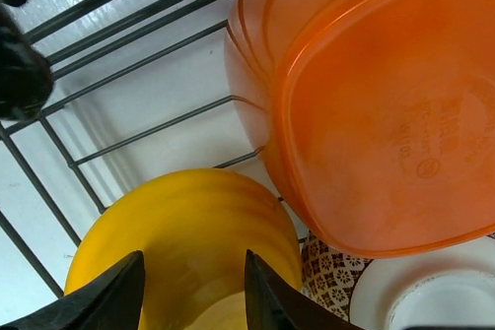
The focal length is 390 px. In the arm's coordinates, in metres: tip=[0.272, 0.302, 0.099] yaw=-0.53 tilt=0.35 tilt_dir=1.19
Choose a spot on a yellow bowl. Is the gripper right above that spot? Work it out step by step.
Yellow bowl: pixel (193, 221)
Spot straight below the gripper: (192, 261)
Gap right in the image ~ 0.000 m
Gap up in the image ~ 0.010 m
Image right, in the arm's axes = (cos(yaw), sin(yaw)) = (cos(-0.53), sin(-0.53)) = (0.863, -0.506)
Image up, in the arm's axes = (-sin(yaw), cos(yaw)) = (0.506, 0.863)
Move = gap right * image right + gap up * image up = 0.000 * (0.863, -0.506) + 0.010 * (0.506, 0.863) = (0.005, 0.009) m
Target = tip + move = (0.272, 0.302) + (0.005, 0.009) = (0.277, 0.311) m
Length of the move = sqrt(0.005**2 + 0.009**2) = 0.010 m
Lined up (within 0.02 m)? 0.010 < 0.02, so yes
